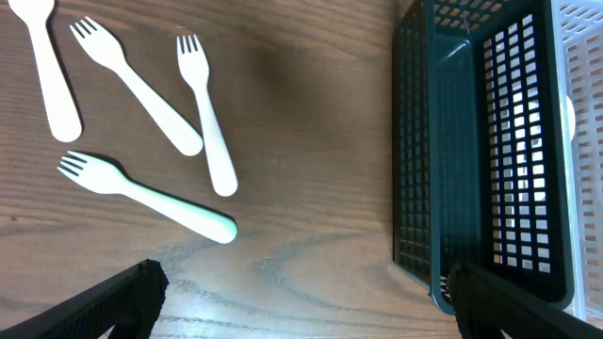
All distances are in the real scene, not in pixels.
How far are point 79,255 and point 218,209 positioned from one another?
11.6 cm

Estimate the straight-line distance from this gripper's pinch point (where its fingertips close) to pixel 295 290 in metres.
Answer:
0.20

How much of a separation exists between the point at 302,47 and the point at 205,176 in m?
0.16

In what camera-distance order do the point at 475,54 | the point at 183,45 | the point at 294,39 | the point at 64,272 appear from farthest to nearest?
the point at 475,54 > the point at 294,39 > the point at 183,45 > the point at 64,272

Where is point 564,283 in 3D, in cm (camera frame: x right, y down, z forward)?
(20.9, 9.1, 24.3)

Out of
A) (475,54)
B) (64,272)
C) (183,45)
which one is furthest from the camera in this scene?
(475,54)

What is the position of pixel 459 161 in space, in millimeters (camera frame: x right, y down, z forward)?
(168, -10, 331)

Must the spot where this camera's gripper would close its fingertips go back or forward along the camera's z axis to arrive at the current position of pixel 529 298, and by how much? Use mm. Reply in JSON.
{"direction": "back", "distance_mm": 26}

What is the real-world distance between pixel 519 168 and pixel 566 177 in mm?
38

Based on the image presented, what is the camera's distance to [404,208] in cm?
28.4

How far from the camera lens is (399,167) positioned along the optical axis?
0.991ft

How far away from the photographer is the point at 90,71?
0.27 m

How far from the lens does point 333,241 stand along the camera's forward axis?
0.966ft

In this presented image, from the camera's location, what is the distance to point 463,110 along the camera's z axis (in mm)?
340

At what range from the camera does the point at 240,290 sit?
27.1 centimetres

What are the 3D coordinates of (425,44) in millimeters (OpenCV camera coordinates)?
(103, -107, 259)

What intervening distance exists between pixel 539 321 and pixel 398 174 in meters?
0.25

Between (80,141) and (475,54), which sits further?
(475,54)

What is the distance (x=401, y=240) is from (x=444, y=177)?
0.09m

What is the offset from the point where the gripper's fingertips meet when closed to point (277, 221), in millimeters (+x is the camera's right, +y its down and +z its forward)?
(-24, 14, 191)

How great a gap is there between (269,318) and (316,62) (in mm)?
252

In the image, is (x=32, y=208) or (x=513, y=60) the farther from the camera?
(x=513, y=60)

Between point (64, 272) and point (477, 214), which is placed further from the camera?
point (477, 214)

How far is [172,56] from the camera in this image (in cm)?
28.6

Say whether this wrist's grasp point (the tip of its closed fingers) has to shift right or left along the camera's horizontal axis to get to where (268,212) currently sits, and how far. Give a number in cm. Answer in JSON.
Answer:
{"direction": "left", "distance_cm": 3.3}

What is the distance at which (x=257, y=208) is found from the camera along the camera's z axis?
0.932 feet

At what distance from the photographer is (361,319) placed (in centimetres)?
29.0
